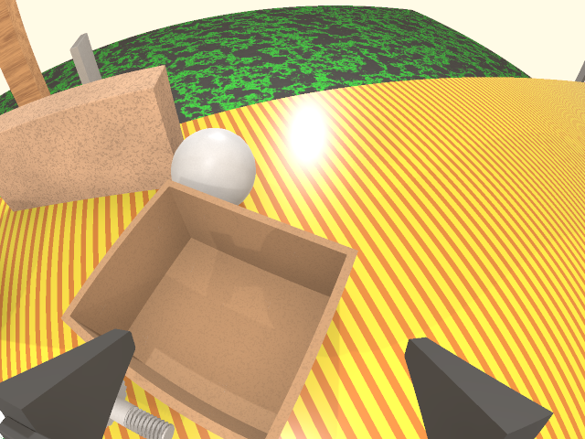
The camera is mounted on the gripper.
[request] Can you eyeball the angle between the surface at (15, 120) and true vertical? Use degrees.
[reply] 90
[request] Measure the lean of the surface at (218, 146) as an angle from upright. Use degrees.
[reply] 67
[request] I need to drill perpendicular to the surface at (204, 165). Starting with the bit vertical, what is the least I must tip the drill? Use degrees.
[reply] 39
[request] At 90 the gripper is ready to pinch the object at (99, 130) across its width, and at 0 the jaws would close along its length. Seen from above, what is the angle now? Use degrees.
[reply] 8
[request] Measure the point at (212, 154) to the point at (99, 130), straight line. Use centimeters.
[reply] 10.2
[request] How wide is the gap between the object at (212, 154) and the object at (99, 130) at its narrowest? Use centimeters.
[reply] 0.6
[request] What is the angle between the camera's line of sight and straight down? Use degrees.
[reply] 37
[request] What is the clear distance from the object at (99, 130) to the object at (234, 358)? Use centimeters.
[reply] 5.4
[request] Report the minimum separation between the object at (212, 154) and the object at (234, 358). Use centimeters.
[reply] 0.8
